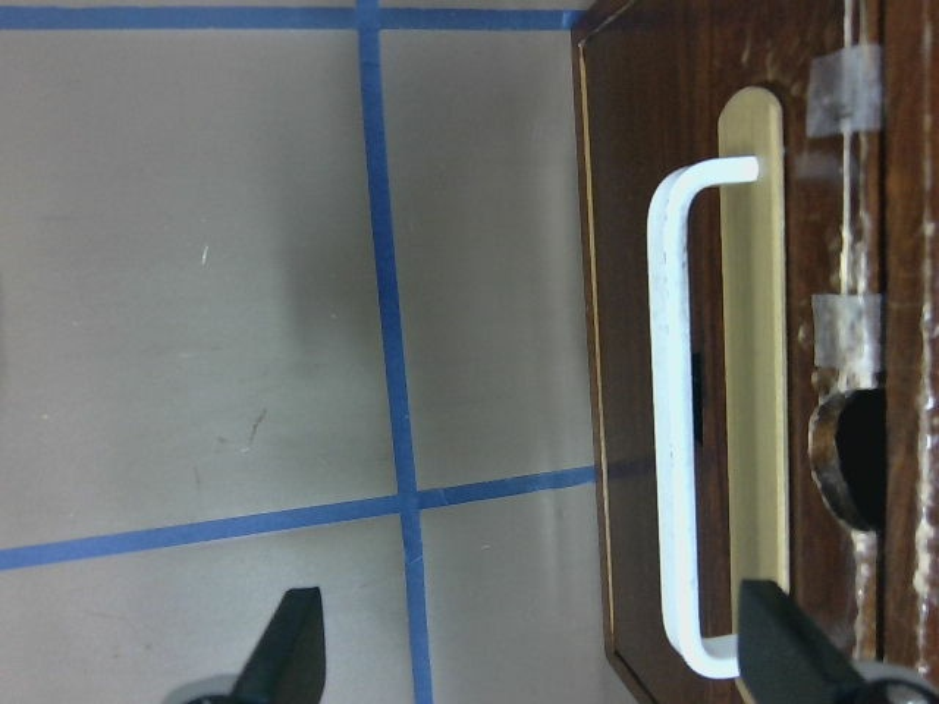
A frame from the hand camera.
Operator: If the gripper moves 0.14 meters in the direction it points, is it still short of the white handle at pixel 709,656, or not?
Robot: No
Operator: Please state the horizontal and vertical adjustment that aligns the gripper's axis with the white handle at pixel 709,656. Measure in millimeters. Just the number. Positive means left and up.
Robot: (-64, -47)
